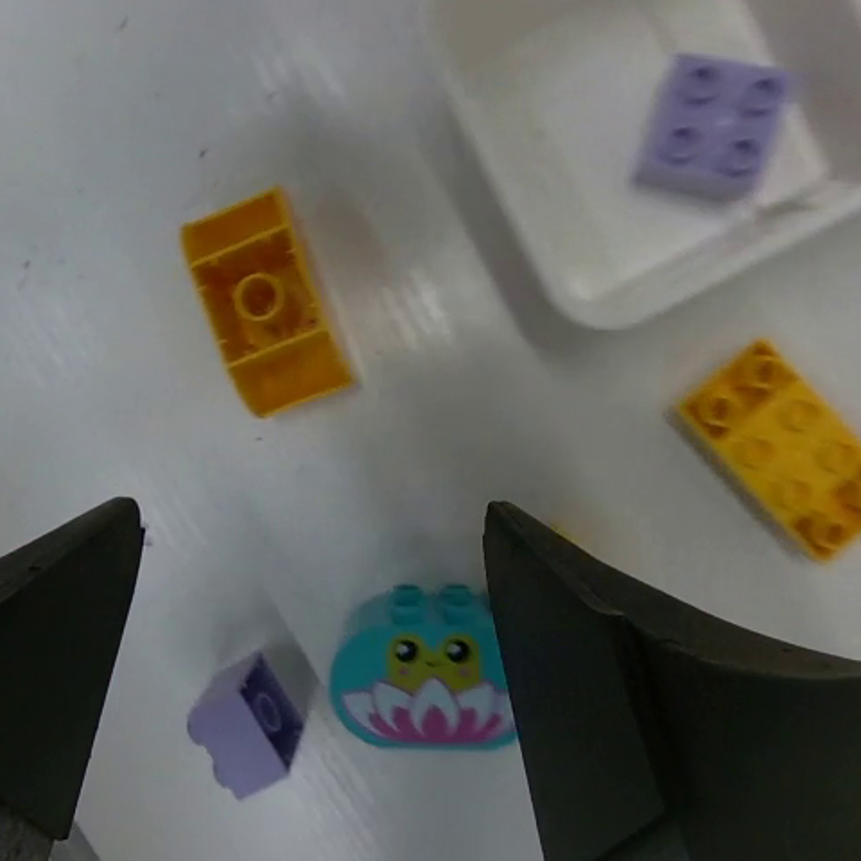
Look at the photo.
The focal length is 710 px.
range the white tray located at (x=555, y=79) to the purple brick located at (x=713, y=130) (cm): 5.0
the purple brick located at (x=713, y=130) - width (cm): 3.3
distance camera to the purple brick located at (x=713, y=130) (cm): 19.3
